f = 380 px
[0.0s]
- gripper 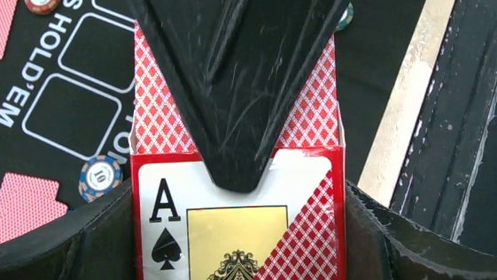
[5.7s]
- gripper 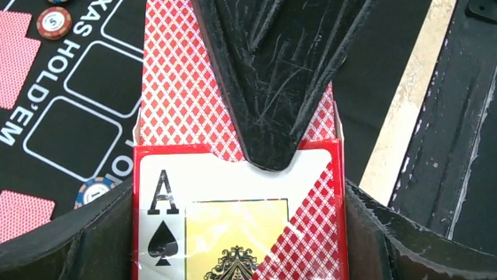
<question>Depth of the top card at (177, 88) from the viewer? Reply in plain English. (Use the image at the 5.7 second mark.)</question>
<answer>It's about 5 inches away.</answer>
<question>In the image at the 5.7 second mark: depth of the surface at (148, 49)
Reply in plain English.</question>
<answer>It's roughly 5 inches from the lens.</answer>
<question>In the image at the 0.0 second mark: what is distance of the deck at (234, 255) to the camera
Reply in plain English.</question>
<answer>It's 4 inches away.</answer>
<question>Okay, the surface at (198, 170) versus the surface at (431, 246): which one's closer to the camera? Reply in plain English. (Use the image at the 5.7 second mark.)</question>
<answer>The surface at (431, 246) is nearer the lens.</answer>
